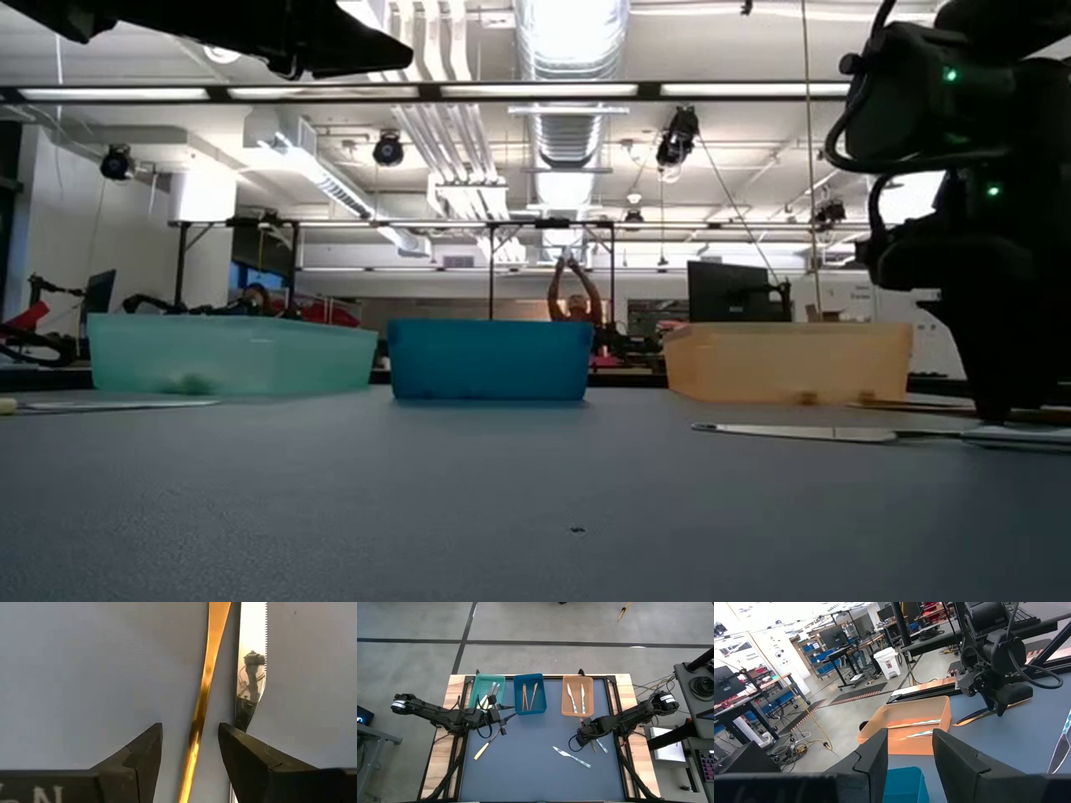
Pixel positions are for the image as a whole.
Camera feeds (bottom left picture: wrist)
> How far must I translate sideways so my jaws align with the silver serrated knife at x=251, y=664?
Right 0.030 m.
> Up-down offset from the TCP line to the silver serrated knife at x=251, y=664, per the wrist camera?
Up 0.040 m.
